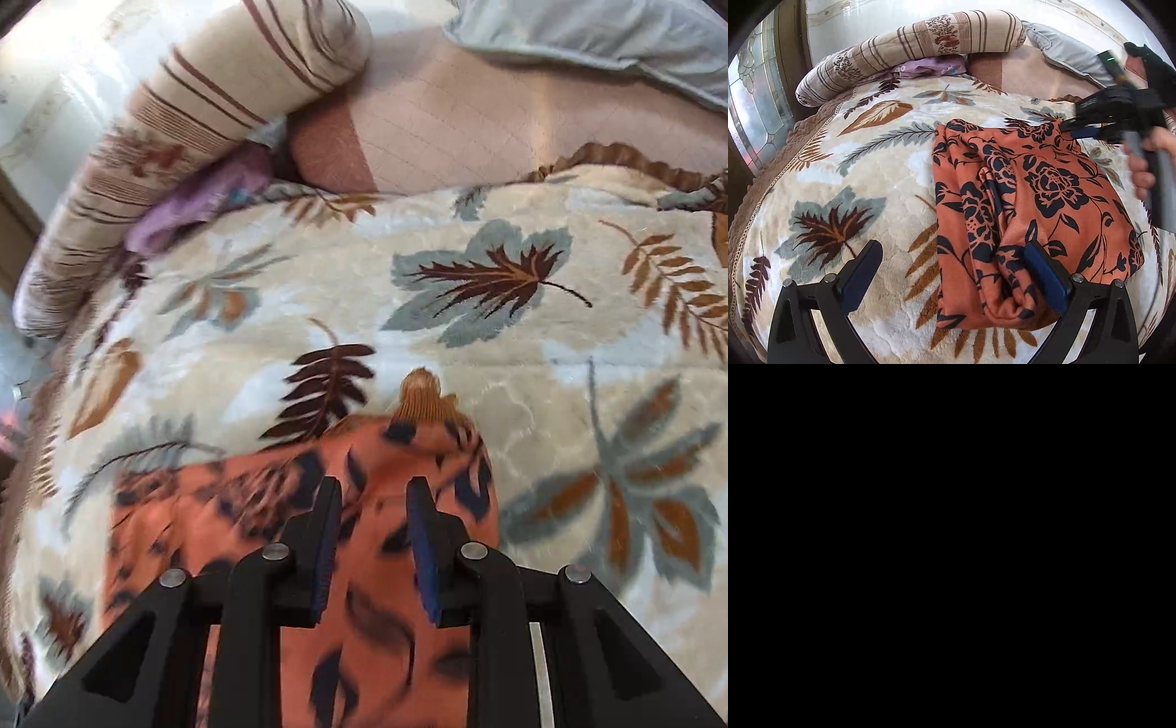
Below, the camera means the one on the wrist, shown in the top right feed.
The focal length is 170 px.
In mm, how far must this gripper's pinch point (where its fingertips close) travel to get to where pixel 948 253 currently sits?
14

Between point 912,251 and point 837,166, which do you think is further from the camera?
point 837,166

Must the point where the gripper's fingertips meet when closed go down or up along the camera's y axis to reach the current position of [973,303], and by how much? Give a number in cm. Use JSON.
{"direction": "down", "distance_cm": 3.5}

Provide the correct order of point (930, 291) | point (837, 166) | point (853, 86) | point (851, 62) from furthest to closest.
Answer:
point (853, 86) > point (851, 62) > point (837, 166) > point (930, 291)

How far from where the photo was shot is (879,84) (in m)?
0.421

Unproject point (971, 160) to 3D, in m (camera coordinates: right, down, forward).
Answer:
(0.021, -0.034, 0.175)

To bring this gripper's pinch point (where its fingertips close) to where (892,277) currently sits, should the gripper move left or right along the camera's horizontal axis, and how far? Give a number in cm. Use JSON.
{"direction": "left", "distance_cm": 5.1}

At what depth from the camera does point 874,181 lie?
0.679 ft

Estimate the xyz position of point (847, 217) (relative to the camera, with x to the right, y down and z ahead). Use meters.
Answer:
(-0.117, 0.029, 0.167)

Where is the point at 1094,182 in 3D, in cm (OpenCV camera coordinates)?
(16.8, -1.2, 15.0)

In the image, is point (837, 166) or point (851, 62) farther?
point (851, 62)

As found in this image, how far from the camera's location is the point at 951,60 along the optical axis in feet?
1.332

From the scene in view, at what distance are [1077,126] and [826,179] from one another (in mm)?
380

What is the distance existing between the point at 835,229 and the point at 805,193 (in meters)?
0.102

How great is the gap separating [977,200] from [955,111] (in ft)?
0.863

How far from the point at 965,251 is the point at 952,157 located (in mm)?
103

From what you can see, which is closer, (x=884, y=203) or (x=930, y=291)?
(x=930, y=291)

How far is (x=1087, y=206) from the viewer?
123 millimetres

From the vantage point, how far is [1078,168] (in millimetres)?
171

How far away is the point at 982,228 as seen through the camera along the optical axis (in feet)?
0.400

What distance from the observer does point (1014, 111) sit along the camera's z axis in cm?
37.7

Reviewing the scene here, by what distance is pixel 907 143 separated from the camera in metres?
0.260

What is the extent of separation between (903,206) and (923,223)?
3.1 centimetres

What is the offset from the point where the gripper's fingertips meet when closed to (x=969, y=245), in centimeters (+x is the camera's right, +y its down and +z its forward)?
(1.5, 0.7, 0.0)

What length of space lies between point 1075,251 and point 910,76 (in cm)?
53.7

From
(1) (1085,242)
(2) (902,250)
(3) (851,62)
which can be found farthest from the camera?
(3) (851,62)

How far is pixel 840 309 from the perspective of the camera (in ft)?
0.153
